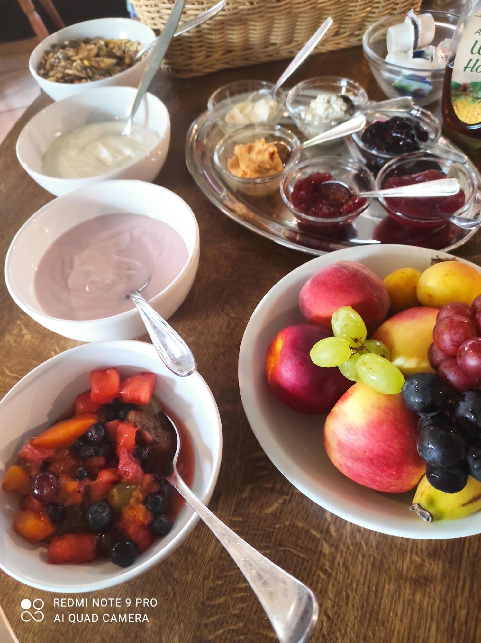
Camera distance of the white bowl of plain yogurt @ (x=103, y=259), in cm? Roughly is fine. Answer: 51 cm
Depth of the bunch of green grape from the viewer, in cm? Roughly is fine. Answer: 38 cm
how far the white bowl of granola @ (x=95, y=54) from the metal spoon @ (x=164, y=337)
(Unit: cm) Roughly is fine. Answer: 46 cm
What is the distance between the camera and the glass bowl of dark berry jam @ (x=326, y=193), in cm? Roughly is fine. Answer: 55 cm
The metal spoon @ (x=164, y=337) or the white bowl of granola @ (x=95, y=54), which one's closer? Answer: the metal spoon
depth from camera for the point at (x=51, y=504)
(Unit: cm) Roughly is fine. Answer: 36 cm
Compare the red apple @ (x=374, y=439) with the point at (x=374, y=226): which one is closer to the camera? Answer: the red apple @ (x=374, y=439)
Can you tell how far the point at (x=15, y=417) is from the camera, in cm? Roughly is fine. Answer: 39 cm
